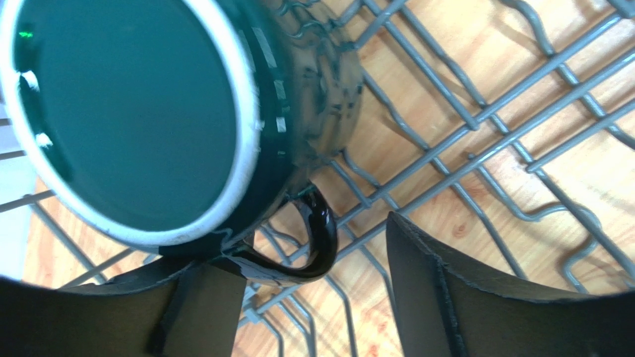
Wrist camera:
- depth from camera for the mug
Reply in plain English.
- Maybe 7.8 centimeters.
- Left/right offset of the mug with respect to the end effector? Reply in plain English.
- Around 3.3 centimeters to the left.
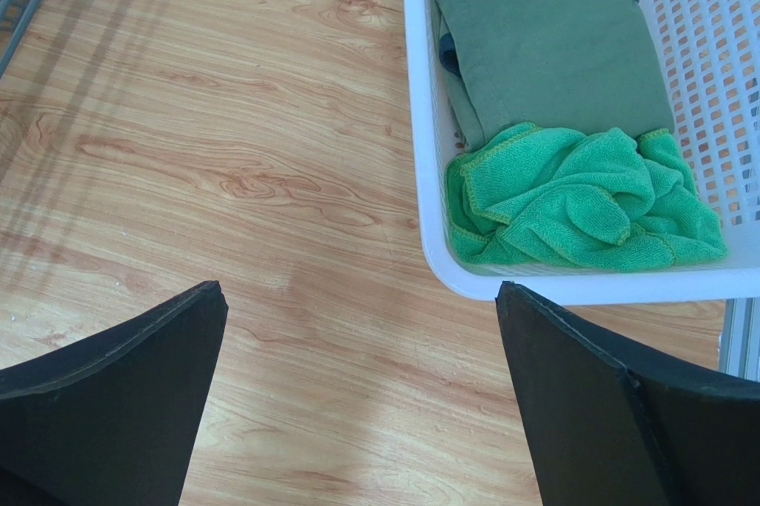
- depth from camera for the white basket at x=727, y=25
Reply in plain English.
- Maybe 35.5 centimeters.
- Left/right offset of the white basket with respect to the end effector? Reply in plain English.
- Around 27.5 centimeters to the right.
